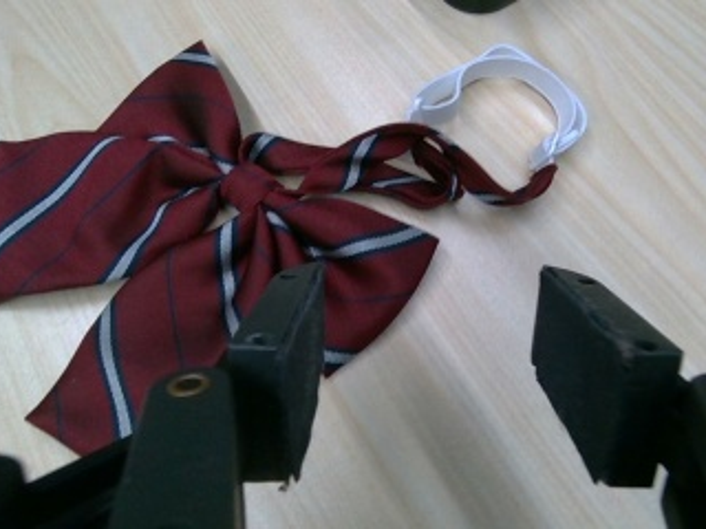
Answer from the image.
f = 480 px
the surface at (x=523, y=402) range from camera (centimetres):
15
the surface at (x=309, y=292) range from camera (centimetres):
9
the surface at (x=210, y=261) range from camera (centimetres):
16
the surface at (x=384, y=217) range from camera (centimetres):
16
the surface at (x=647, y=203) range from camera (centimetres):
17
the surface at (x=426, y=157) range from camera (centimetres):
16
